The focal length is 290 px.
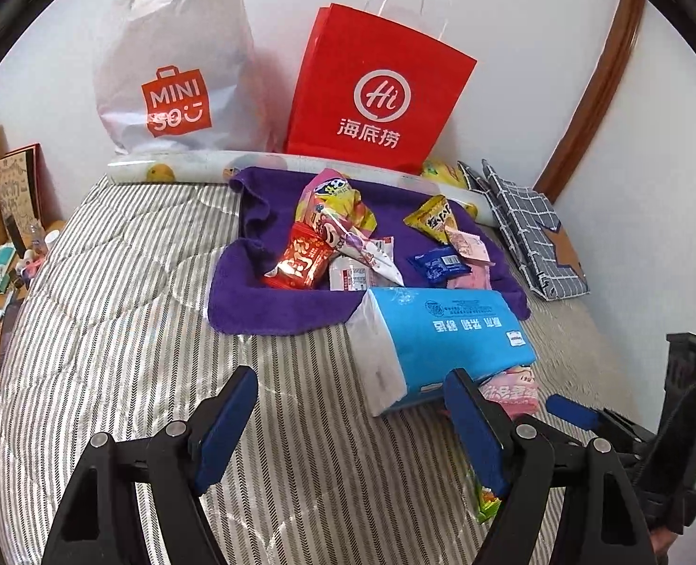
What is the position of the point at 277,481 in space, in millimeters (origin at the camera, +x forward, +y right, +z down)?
(152, -46, 128)

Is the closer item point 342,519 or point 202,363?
point 342,519

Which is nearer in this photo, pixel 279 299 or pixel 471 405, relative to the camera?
pixel 471 405

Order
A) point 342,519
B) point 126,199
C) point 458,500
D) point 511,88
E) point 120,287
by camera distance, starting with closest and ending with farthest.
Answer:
point 342,519, point 458,500, point 120,287, point 126,199, point 511,88

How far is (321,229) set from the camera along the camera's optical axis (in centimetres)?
26.2

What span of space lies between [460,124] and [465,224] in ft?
0.930

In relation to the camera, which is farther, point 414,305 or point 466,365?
point 414,305

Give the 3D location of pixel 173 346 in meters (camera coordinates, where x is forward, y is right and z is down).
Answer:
(0.193, -0.136, 0.048)

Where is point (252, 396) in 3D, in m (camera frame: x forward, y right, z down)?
(0.104, -0.038, 0.044)

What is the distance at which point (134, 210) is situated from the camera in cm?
27.6

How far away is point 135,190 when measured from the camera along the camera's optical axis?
29.7cm

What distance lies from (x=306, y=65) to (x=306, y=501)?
48.5 cm

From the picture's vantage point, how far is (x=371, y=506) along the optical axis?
0.154 meters

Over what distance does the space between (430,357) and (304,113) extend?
1.189 feet

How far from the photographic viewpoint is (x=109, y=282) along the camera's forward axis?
20.7 cm

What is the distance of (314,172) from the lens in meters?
0.367

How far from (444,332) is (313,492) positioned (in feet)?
0.481

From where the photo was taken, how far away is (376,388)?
7.94 inches

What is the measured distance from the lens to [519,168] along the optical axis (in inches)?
25.19

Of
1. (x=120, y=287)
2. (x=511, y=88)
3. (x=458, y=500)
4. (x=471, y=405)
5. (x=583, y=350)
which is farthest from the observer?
(x=511, y=88)

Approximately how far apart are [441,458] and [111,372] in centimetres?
26.6

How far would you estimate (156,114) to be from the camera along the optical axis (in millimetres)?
269

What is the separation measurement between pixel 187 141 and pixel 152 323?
9.86 inches
